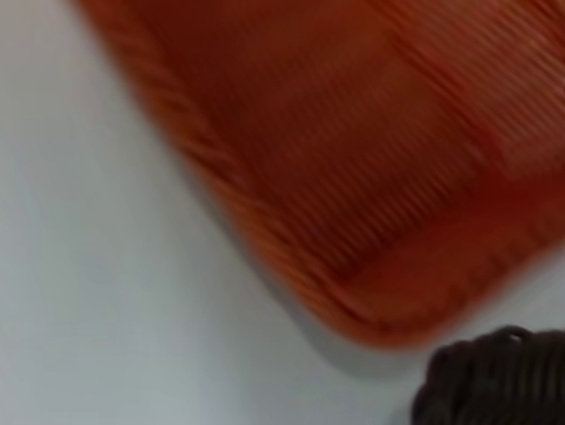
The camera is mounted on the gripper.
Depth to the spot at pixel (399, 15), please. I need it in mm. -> That's 463 millimeters.
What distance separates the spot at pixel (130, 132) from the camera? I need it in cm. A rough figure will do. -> It's about 40 centimeters away.
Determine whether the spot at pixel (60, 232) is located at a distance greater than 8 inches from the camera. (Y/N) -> Y
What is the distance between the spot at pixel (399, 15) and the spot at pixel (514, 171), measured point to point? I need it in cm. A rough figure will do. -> It's about 10 centimeters.
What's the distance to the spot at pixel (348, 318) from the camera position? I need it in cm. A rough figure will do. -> 32 centimeters or so.
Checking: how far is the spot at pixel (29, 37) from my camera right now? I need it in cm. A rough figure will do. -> The spot at pixel (29, 37) sits about 40 centimeters away.
